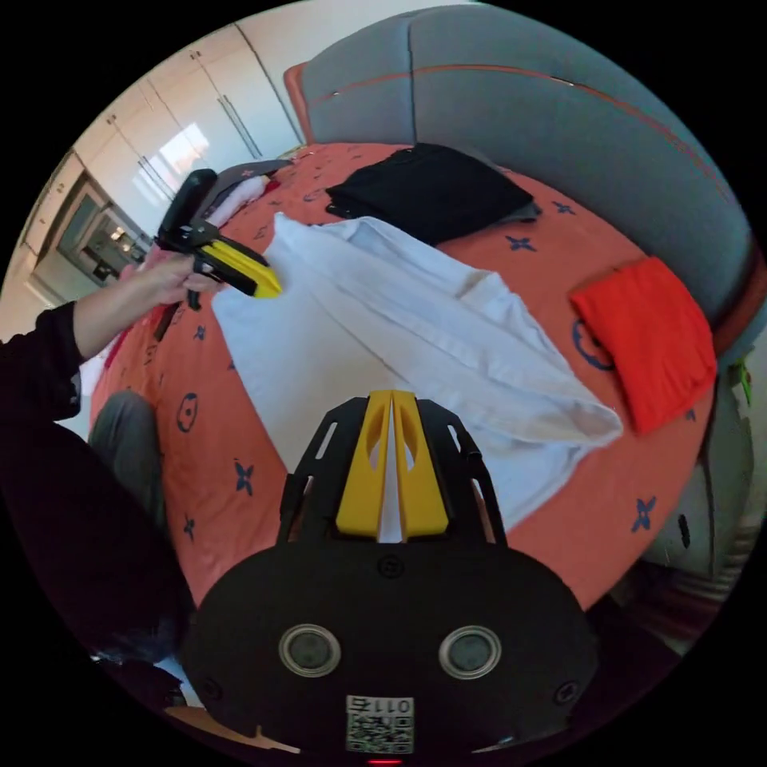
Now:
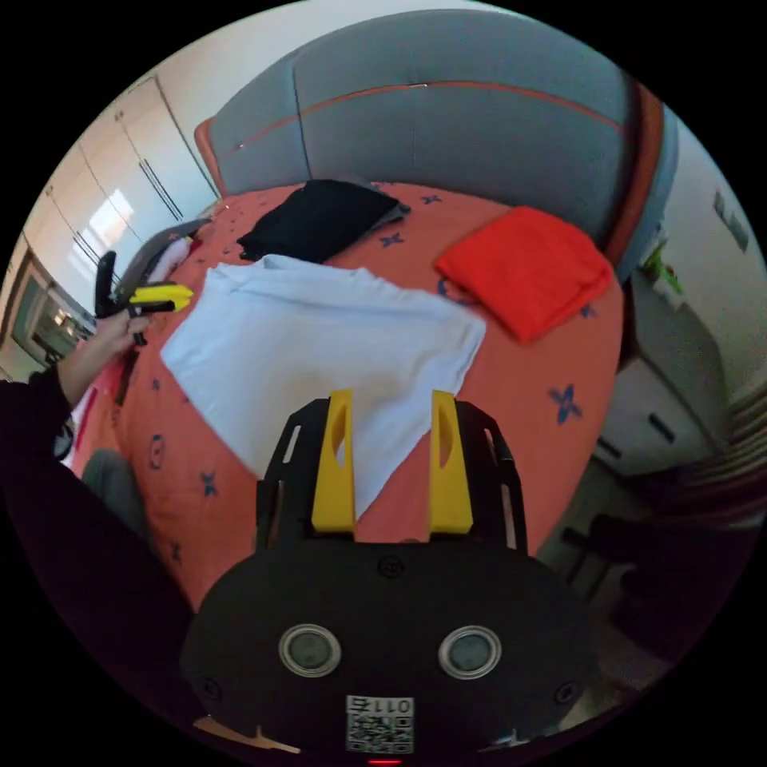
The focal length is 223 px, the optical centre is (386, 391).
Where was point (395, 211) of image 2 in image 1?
[528, 209]
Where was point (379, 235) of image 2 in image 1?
[505, 232]
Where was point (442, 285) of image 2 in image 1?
[576, 328]
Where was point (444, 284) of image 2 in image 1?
[579, 328]
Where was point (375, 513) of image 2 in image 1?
hidden
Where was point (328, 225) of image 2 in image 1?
[448, 201]
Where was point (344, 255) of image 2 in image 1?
[461, 243]
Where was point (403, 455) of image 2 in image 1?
hidden
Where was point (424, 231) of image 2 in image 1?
[558, 246]
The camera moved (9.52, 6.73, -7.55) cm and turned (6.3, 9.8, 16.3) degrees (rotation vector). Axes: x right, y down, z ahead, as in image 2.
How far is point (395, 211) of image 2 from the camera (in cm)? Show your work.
Match in image 1: (528, 209)
Lens distortion: too large to triangulate
Depth ≈ 45.6 cm
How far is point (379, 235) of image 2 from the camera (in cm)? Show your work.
Match in image 1: (505, 232)
Lens distortion: too large to triangulate
Depth ≈ 47.1 cm
